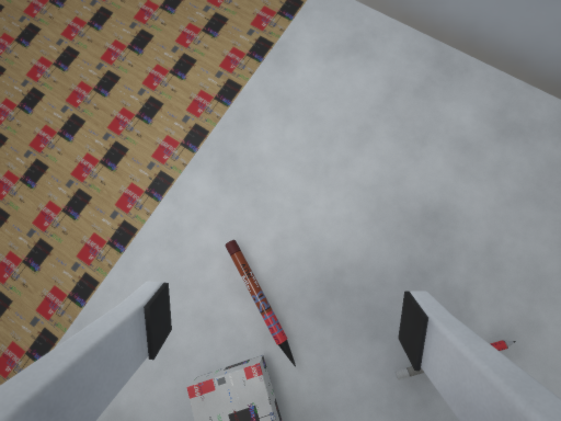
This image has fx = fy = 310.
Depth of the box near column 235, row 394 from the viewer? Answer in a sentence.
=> Seen from the camera, the box near column 235, row 394 lies at a depth of 29cm.
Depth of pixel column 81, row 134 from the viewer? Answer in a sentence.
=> Seen from the camera, pixel column 81, row 134 lies at a depth of 143cm.
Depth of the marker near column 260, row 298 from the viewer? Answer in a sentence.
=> Seen from the camera, the marker near column 260, row 298 lies at a depth of 33cm.
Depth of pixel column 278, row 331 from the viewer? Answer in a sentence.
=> Seen from the camera, pixel column 278, row 331 lies at a depth of 32cm.
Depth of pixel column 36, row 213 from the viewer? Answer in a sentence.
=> Seen from the camera, pixel column 36, row 213 lies at a depth of 136cm.
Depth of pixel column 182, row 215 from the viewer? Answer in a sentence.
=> Seen from the camera, pixel column 182, row 215 lies at a depth of 36cm.
